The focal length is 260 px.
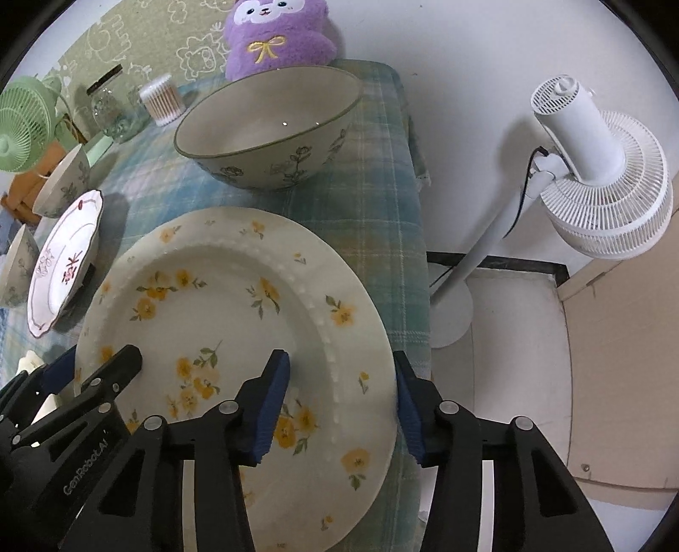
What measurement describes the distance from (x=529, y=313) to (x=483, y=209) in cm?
52.8

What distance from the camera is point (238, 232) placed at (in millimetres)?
129

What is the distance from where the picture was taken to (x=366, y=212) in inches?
6.59

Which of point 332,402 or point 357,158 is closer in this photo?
point 332,402

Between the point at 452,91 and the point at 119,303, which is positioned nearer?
the point at 119,303

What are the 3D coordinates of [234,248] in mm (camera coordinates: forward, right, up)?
(127, -53, 22)

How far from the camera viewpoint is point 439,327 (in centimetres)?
82.3

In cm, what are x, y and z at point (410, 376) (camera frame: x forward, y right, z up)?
(9.5, 2.8, -3.3)

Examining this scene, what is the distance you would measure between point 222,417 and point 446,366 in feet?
2.807

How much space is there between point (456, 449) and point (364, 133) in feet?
0.768

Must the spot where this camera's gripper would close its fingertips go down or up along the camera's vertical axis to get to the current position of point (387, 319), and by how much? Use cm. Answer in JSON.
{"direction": "up", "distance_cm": 2.1}

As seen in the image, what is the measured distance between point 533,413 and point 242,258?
1063mm

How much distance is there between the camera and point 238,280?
135 mm

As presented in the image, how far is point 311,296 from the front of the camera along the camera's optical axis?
0.372ft

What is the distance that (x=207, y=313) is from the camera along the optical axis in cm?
13.7

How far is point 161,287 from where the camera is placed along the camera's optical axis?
137 mm

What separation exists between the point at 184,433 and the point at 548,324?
1166 mm

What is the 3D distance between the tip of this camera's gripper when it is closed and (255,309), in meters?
0.052

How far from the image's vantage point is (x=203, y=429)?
0.062 meters

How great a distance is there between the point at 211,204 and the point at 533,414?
1.099 m

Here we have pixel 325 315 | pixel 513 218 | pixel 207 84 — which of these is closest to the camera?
pixel 325 315

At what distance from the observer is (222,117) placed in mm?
151

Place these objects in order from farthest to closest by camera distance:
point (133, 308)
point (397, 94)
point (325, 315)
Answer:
point (397, 94) > point (133, 308) > point (325, 315)

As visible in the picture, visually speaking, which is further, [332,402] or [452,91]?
[452,91]

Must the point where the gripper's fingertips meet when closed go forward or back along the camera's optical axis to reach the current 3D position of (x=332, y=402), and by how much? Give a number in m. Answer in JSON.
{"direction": "back", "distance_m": 0.030}

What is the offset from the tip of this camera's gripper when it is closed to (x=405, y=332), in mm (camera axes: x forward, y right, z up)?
(7, 35, 14)

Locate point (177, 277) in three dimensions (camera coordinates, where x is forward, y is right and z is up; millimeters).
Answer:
(138, -97, 8)
